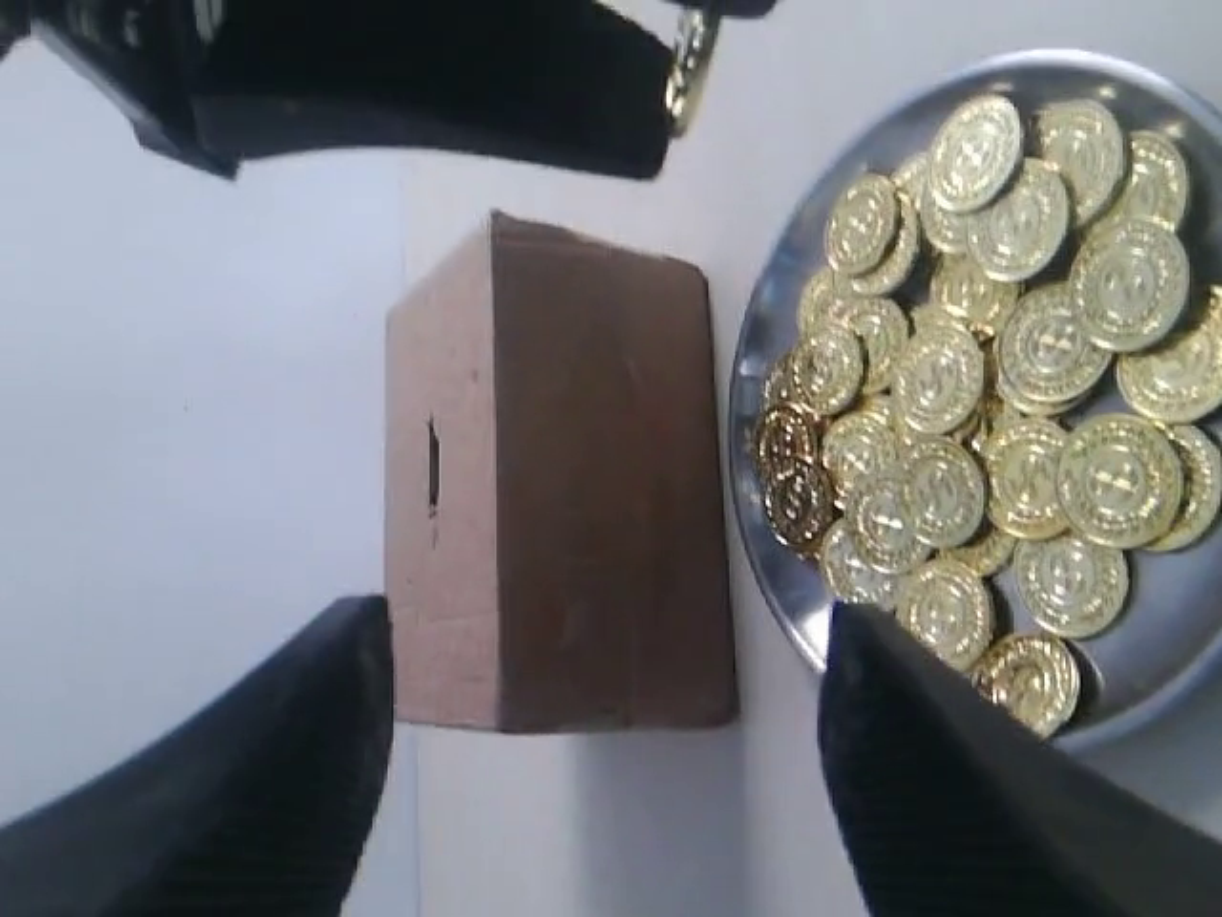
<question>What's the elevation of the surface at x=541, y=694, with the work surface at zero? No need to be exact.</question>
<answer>~89 millimetres.</answer>
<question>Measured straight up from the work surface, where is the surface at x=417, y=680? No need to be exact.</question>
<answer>~107 millimetres.</answer>
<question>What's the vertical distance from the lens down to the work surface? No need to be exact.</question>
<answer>~247 millimetres.</answer>
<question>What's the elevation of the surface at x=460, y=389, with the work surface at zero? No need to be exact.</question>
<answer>~105 millimetres.</answer>
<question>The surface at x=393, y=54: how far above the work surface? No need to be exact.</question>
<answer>~209 millimetres.</answer>
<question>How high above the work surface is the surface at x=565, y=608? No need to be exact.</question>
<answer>~78 millimetres.</answer>
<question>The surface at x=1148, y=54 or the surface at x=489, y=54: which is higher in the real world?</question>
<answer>The surface at x=489, y=54.</answer>
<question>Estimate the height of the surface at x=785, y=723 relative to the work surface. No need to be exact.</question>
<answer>~0 millimetres.</answer>
